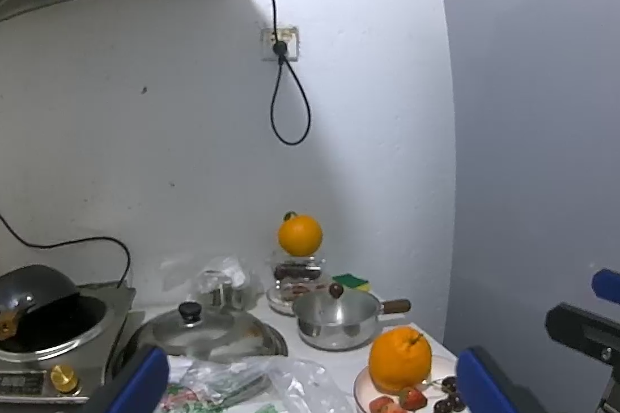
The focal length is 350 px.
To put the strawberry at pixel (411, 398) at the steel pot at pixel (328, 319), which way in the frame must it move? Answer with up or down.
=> Up.
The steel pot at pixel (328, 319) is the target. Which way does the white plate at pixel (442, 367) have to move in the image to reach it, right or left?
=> Left.
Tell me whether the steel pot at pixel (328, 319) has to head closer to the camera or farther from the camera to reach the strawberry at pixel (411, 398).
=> Closer.
